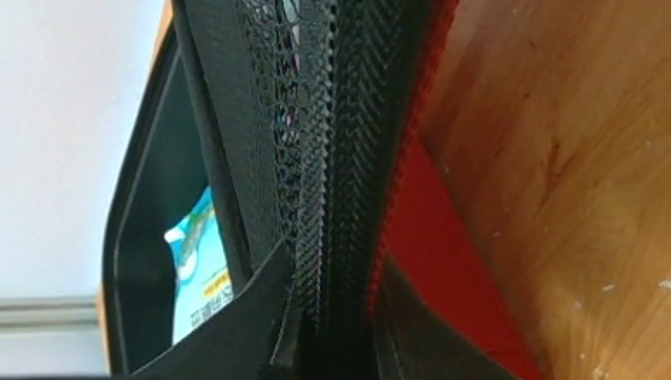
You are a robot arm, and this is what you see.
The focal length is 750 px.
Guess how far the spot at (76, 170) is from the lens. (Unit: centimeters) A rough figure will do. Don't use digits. Eighty-two centimetres.
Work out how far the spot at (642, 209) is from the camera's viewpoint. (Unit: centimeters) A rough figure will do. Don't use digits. Twenty-two centimetres.
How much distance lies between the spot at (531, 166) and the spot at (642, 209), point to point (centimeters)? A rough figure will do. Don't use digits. Five centimetres.
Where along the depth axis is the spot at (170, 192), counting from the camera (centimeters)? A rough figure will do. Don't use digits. Forty-three centimetres.
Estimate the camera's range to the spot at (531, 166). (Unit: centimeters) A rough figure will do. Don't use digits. Twenty-six centimetres.
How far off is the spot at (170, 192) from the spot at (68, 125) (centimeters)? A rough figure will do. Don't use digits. Forty centimetres.
